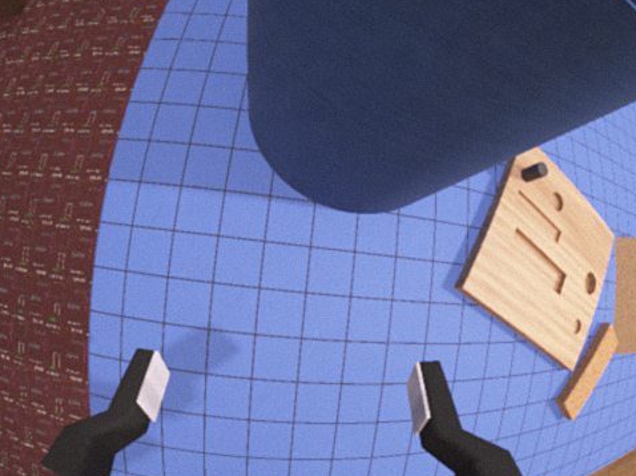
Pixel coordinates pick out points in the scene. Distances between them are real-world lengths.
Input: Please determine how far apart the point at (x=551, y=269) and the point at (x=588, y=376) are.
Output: 0.097 m
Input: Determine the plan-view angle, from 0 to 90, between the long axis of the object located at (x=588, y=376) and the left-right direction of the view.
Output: 42 deg
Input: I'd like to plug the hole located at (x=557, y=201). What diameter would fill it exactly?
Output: 0.014 m
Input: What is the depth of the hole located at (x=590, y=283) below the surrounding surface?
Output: 0.007 m
